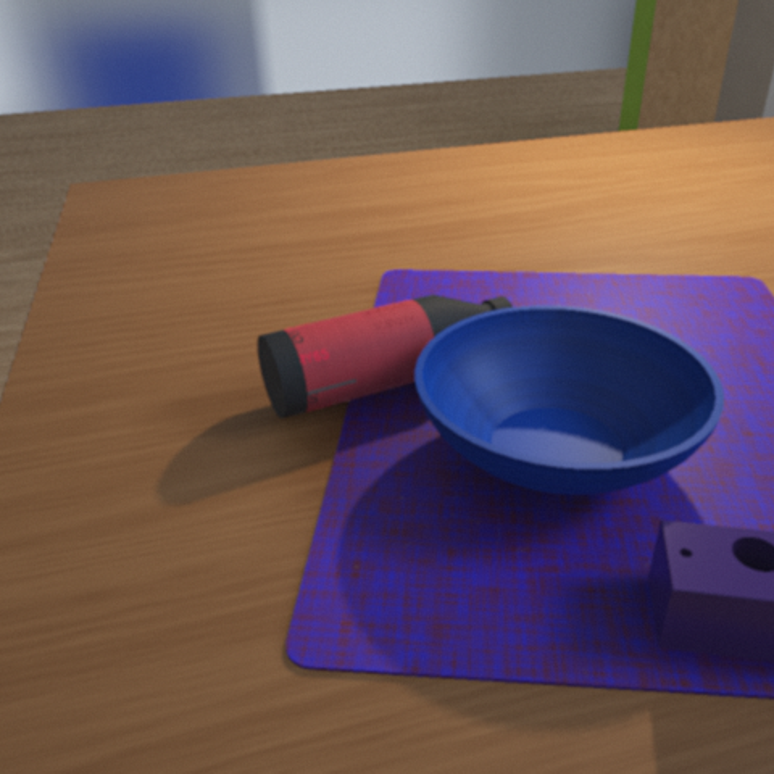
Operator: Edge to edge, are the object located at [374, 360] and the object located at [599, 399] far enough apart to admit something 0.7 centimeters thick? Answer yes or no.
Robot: yes
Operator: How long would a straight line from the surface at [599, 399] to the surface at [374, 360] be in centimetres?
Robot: 14.5
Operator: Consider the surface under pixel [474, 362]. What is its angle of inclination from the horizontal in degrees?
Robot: 51
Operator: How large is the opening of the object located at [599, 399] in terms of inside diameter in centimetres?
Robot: 16.2
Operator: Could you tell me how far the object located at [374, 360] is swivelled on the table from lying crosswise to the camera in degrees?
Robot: 25
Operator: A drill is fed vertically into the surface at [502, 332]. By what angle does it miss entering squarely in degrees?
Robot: 64
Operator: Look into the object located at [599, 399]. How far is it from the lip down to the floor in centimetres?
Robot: 5.0
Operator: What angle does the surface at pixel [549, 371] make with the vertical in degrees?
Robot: 49
